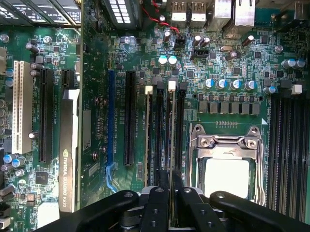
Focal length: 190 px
(1) What's the distance between pixel 265,45 and the processor socket at 227,176? Answer in a sentence.
Solution: That's roughly 0.135 metres.
(2) Next, the distance between pixel 163,37 and the graphics card at 69,160. Tell me briefly.
Solution: Estimated: 0.136 metres.
(3) I'd like the distance from the camera to pixel 265,45. Answer in a sentence.
Solution: That's 0.188 metres.
(4) For this photo, is the processor socket at 227,176 or the graphics card at 69,160 closer to the camera? Tell me briefly.
Solution: Going with the graphics card.
